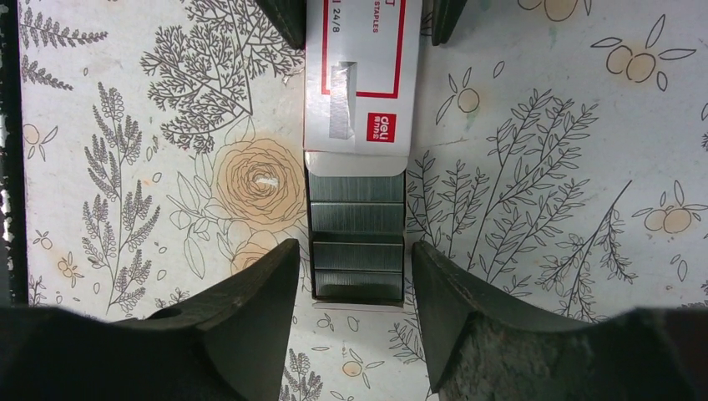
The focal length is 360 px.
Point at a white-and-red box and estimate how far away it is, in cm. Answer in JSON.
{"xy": [362, 42], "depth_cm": 11.9}
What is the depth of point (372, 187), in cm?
13.5
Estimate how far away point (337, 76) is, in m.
0.123
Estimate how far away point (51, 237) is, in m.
0.169
